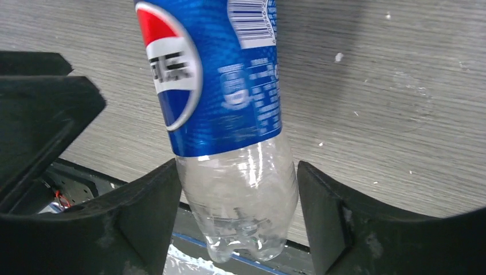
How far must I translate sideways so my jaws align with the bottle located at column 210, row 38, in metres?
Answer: I'd say 0.010 metres left.
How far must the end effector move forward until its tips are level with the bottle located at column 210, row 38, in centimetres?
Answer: Looks like 0.9 centimetres.
